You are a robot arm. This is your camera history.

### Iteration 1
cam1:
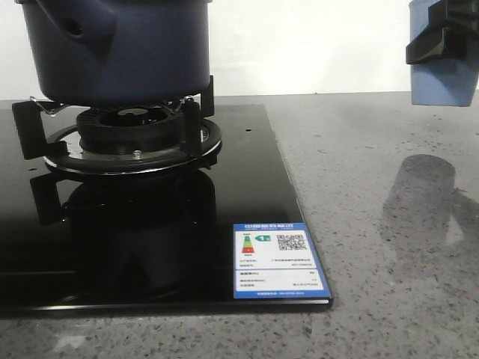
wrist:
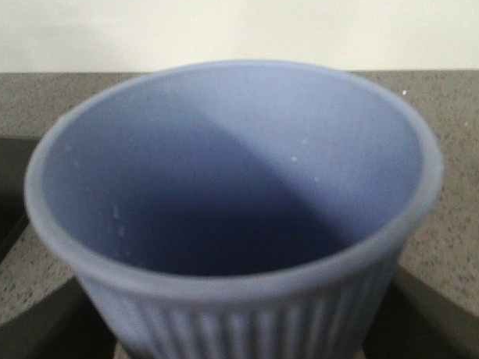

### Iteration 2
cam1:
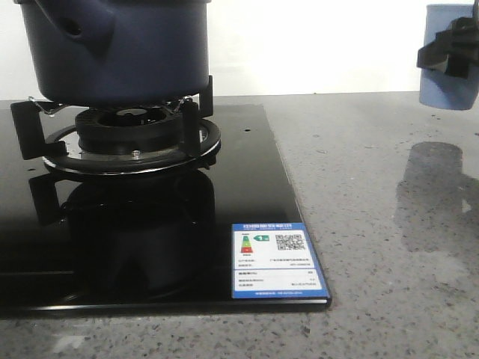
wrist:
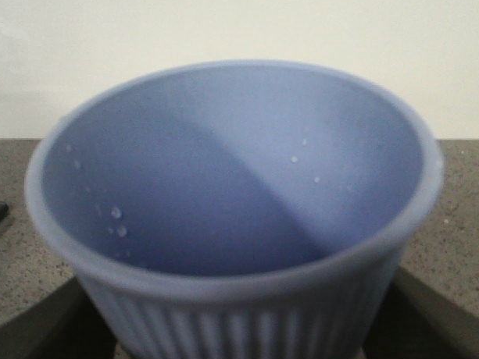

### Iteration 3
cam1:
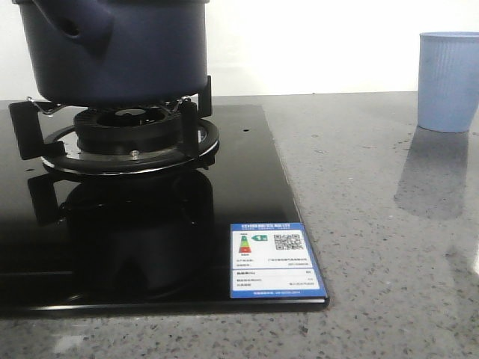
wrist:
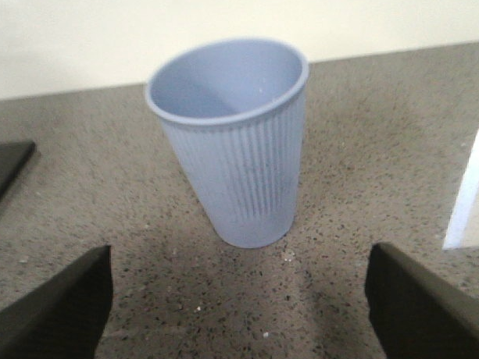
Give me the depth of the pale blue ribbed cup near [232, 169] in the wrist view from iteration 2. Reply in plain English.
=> About 0.138 m from the camera.
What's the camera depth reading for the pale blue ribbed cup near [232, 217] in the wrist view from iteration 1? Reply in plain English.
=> I'd say 0.146 m.
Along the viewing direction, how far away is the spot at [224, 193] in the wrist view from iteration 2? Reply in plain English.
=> The spot at [224, 193] in the wrist view from iteration 2 sits about 0.141 m away.
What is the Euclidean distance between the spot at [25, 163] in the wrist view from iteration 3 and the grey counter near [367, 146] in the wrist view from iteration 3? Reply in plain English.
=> Estimated: 0.299 m.
